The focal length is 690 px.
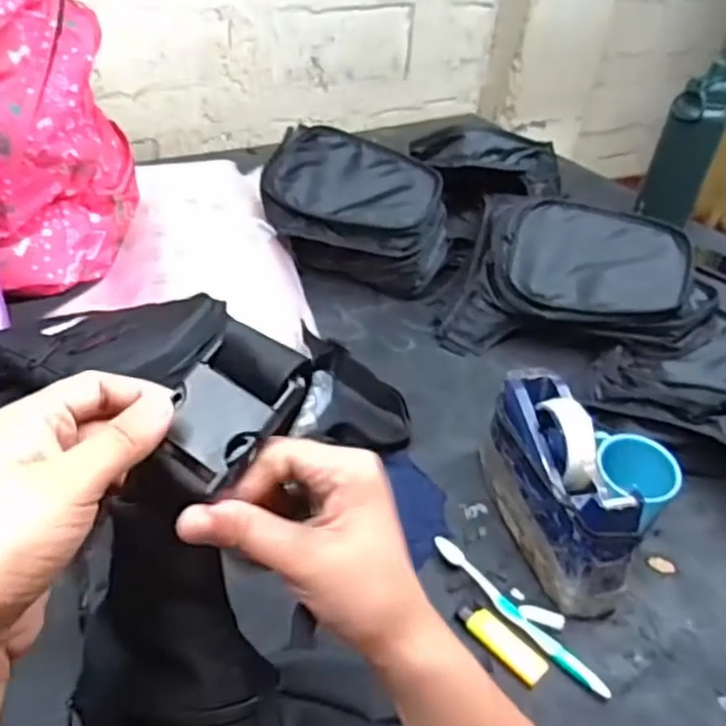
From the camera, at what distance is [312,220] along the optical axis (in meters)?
0.935

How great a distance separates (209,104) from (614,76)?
1249 mm

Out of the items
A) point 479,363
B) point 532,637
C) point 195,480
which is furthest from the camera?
point 479,363

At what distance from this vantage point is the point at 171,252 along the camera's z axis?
36.05 inches

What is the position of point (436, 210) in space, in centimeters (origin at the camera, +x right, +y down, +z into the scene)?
(10.1, -21.0, 94.4)

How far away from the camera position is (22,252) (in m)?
0.836

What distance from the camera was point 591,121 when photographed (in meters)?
2.051

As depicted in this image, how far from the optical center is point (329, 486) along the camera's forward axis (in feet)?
0.981

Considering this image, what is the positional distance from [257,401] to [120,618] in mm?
133

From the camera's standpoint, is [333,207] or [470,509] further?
[333,207]

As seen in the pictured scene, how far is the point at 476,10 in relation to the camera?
60.40 inches

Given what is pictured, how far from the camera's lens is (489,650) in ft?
1.853

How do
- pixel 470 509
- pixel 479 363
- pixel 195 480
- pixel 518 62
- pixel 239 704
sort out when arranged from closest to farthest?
pixel 195 480 < pixel 239 704 < pixel 470 509 < pixel 479 363 < pixel 518 62

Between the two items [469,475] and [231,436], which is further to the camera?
[469,475]

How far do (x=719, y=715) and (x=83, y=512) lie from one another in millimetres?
534

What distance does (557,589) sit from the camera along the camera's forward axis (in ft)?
1.968

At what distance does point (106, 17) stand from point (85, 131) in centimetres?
43.4

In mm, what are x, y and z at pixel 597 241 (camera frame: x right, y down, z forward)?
(308, -160, 905)

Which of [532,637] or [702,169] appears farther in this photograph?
[702,169]

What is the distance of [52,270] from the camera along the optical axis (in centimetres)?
87.0

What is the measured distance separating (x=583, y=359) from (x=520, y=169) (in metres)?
0.317

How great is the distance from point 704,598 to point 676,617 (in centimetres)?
3.9

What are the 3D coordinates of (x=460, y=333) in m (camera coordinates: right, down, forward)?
(0.128, -0.039, 0.911)
